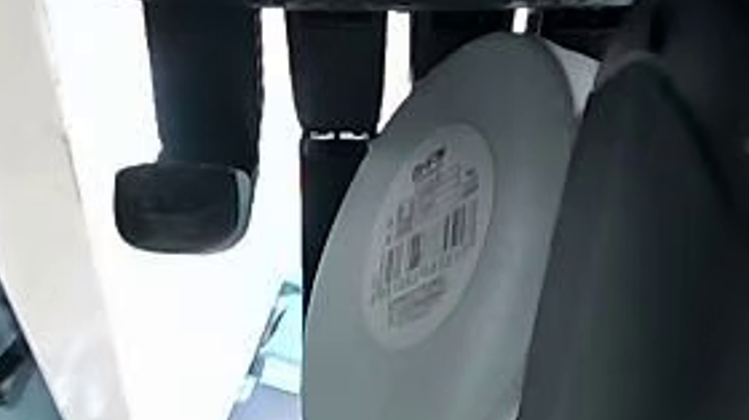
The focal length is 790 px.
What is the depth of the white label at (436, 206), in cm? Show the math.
True size ~ 2.8 cm
Edge pixels: (396, 345), (460, 127)
Size in the image = sqrt((460 - 396)**2 + (345 - 127)**2) = 227 px
Distance = focal length * true size / size in the image = 790 * 2.8 / 227 = 9.7 cm
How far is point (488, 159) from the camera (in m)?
0.09
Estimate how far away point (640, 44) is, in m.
0.06
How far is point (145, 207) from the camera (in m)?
0.13
